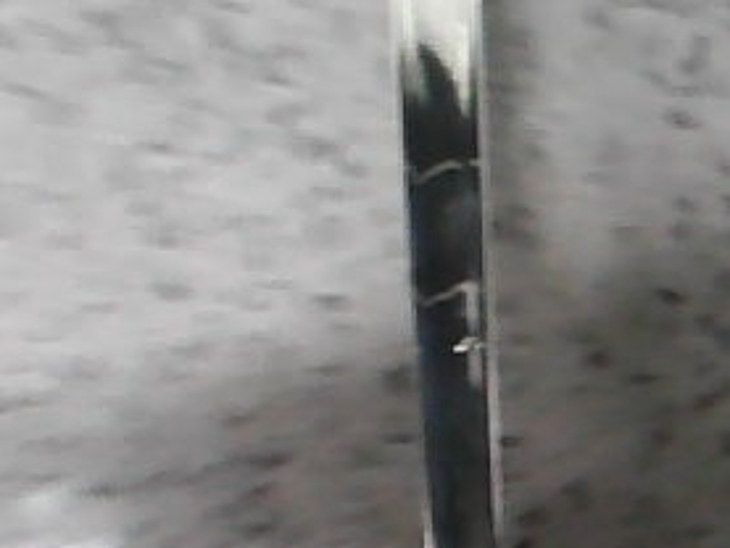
Prompt: quick q: the slim silver utensil at x=438, y=198 under 80 mm from the cam?
A: Yes B: No
Response: B

Prompt: Does the point at x=578, y=409 lie beyond 230 mm of the camera?
A: No B: Yes
Response: A

Prompt: From the camera, how far is the point at x=117, y=88?
A: 189 mm B: 130 mm
Response: B

Prompt: what depth is the point at x=156, y=46 at
A: 82 mm B: 129 mm C: 203 mm
Response: B

Prompt: Tell me how far into the scene the point at x=583, y=493 sits, measured from the camera.
A: 66 mm B: 126 mm
Response: B

